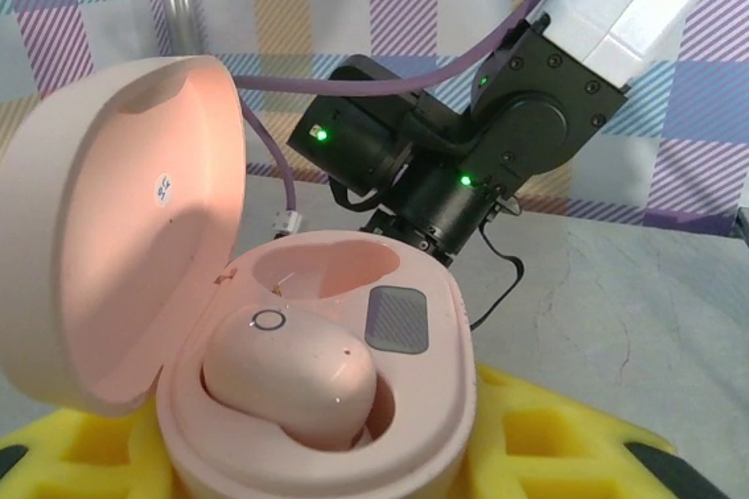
If this photo were cropped to just its left half, would most of the lid at (116, 198) survive the crop?
A) no
B) yes
=> B
After rotating the image 360 degrees, does the lid at (116, 198) appear to the left of the seated pink earbud at (287, 367)?
A) no
B) yes
=> B
If a pan meant to centre the pink oval plastic charging case at (110, 279) went the wrong way, which edge of the view would the pink oval plastic charging case at (110, 279) drift toward, right or left?
A) right
B) left
=> B
